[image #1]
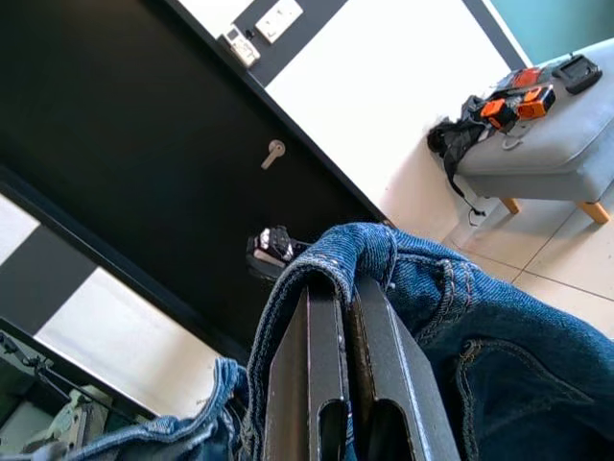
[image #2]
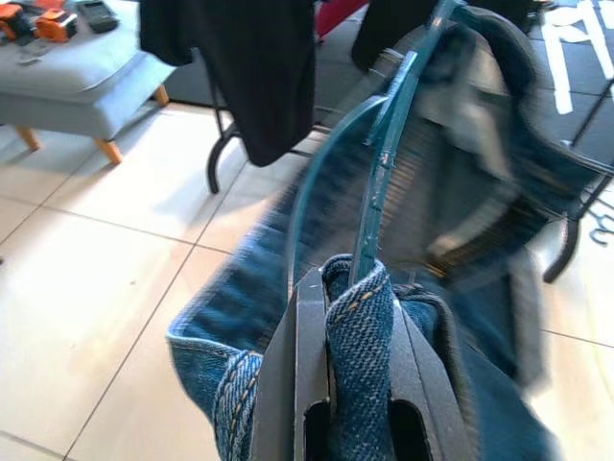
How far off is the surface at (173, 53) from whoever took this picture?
79.5 cm
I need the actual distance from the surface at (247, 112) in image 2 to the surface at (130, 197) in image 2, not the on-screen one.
52.6 cm
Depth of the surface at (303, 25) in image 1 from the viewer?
128.6 cm
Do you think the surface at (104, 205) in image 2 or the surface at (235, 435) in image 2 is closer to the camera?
the surface at (235, 435) in image 2
